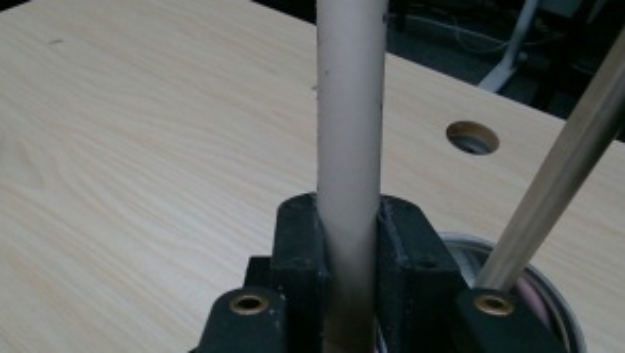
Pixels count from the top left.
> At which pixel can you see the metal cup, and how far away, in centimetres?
x=549, y=303, 30.3 cm
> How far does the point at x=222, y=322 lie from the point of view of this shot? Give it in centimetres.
Roughly 6.5 cm.
